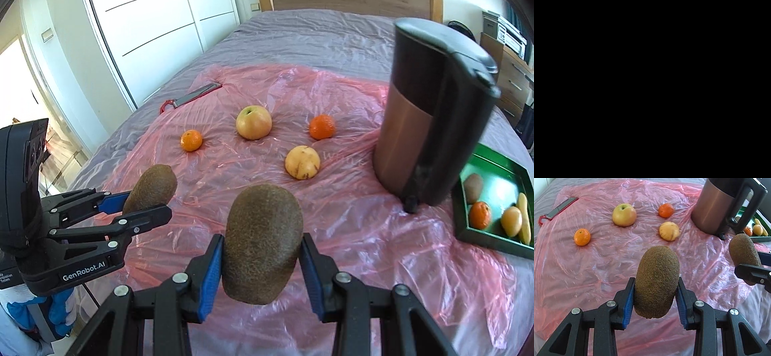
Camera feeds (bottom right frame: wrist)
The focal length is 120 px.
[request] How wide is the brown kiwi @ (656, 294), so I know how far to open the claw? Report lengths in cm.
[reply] ~3.8 centimeters
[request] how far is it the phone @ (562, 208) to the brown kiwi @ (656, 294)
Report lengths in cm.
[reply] ~51.2 centimeters
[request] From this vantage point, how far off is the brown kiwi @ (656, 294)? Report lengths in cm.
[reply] ~9.2 centimeters
